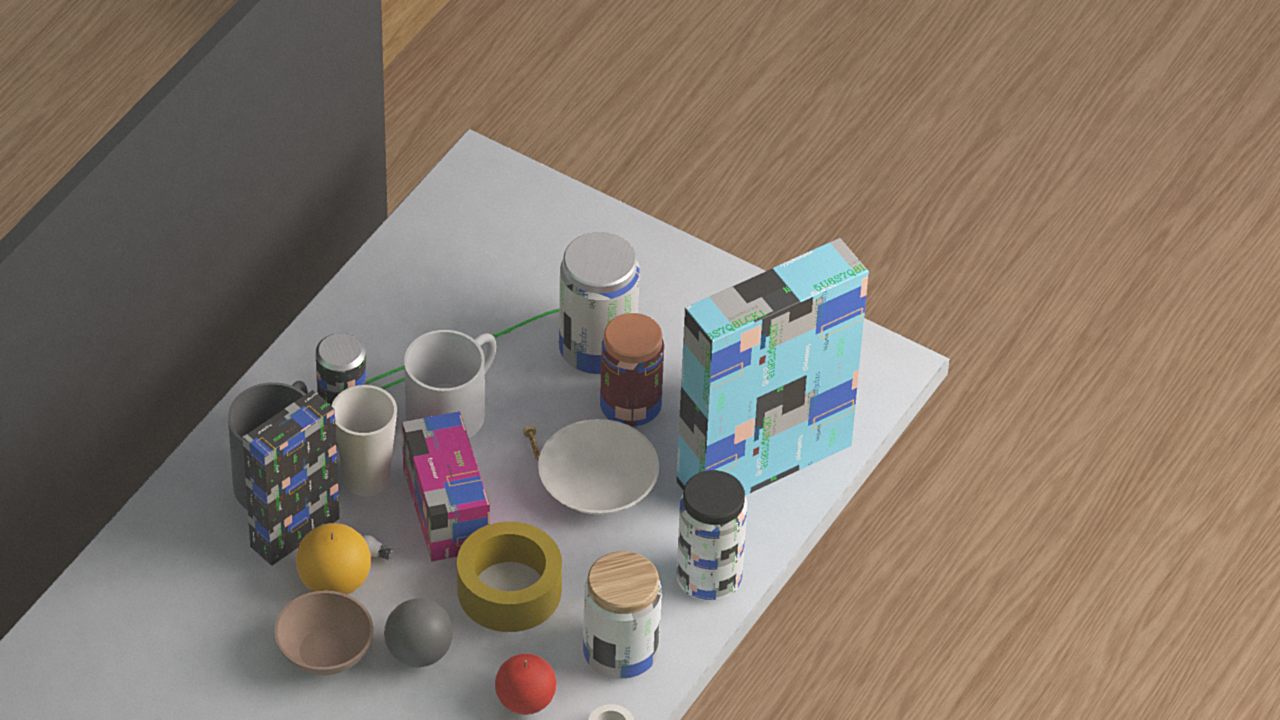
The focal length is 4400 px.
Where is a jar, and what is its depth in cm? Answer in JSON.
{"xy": [594, 294], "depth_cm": 471.2}
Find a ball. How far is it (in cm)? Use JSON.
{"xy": [418, 632], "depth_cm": 449.6}
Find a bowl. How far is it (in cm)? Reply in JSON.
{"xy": [598, 466], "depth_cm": 472.2}
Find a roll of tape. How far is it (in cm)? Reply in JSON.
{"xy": [509, 603], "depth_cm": 454.4}
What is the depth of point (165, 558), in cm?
463.2
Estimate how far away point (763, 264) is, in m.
5.936
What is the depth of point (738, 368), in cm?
453.0
